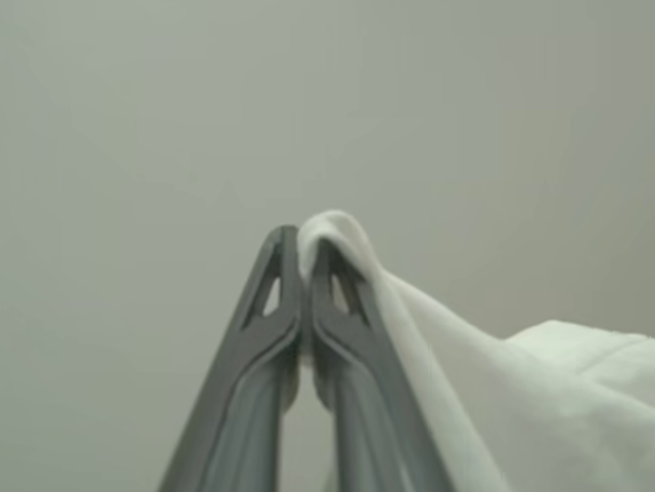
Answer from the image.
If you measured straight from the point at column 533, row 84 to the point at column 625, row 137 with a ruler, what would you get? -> I'd say 10 cm.
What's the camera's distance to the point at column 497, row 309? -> Looks like 54 cm.
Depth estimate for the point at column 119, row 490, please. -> I'd estimate 53 cm.
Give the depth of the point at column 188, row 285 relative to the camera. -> Roughly 52 cm.
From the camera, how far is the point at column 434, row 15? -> Around 55 cm.
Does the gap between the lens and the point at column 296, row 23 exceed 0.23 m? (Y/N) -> Y
